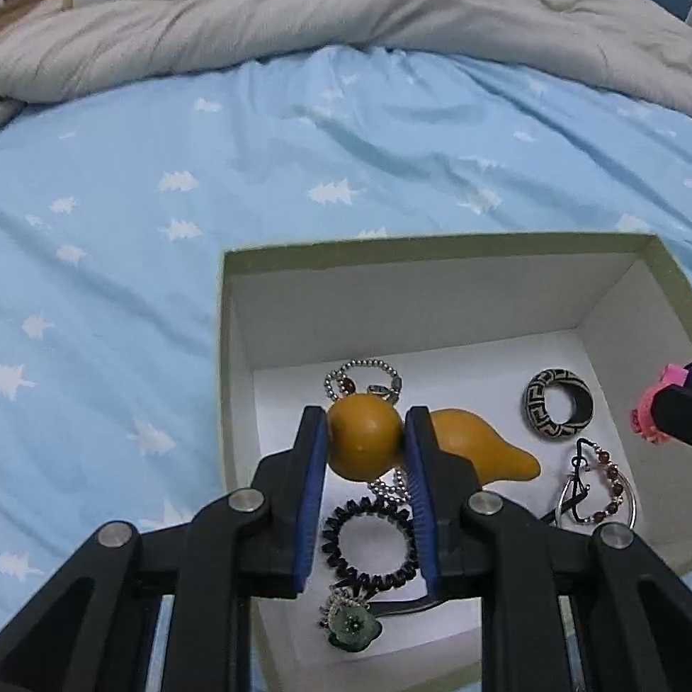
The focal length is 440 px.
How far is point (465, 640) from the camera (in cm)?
16.2
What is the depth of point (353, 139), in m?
0.378
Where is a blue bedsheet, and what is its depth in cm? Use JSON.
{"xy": [32, 377], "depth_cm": 22.7}
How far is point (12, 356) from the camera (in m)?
0.232
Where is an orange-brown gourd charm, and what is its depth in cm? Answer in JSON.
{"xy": [367, 428], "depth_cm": 12.1}
